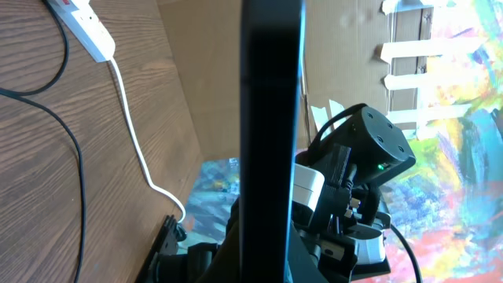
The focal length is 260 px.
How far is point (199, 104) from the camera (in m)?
0.98
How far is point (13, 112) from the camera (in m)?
0.32
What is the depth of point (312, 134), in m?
1.02
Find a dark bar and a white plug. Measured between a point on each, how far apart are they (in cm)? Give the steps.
Dark bar: at (273, 18), depth ≈ 4.4 cm
White plug: at (74, 11), depth ≈ 41.1 cm
Gap across the image ≈ 35.0 cm
Depth gap = 41.1 - 4.4 = 36.7 cm
Distance = sqrt(gap across the image^2 + depth gap^2) = sqrt(35.0^2 + 36.7^2) = 50.7 cm
